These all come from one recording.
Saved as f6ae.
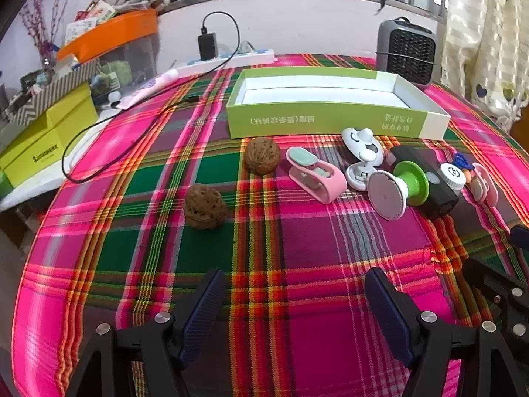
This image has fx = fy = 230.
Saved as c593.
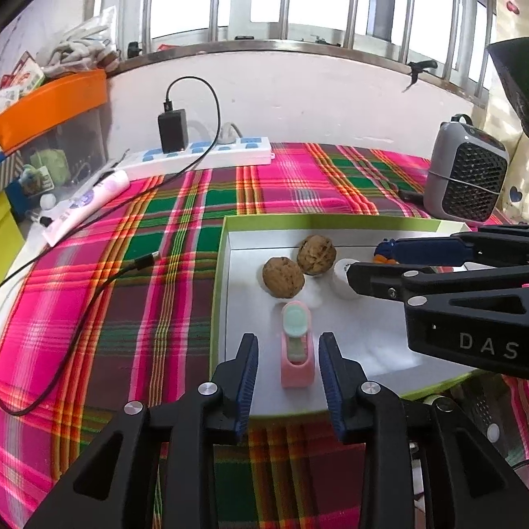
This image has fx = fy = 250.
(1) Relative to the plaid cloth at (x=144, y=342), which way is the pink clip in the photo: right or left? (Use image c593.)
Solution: right
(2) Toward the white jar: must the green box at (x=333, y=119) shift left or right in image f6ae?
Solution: right
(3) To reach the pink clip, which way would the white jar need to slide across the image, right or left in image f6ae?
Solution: left
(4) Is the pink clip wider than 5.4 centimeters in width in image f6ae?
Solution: No.
